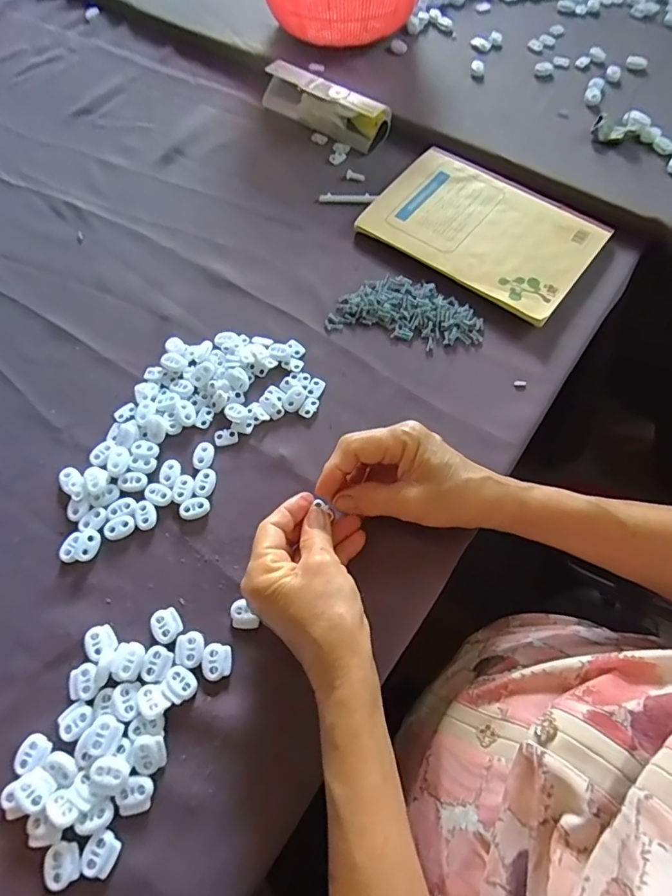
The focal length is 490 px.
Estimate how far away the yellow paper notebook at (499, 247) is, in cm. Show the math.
Opposite edges: (391, 182), (577, 280)
True span ≈ 20.5 cm
Span in pixels = √((577 - 391)² + (280 - 182)²) = 210 px
Depth = focal length · true span / span in pixels = 490 · 20.5 / 210 = 47.8 cm
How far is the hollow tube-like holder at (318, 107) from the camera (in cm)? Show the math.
Opposite edges: (266, 72), (390, 127)
True span ≈ 15.1 cm
Span in pixels = √((390 - 266)² + (127 - 72)²) = 136 px
Depth = focal length · true span / span in pixels = 490 · 15.1 / 136 = 54.4 cm
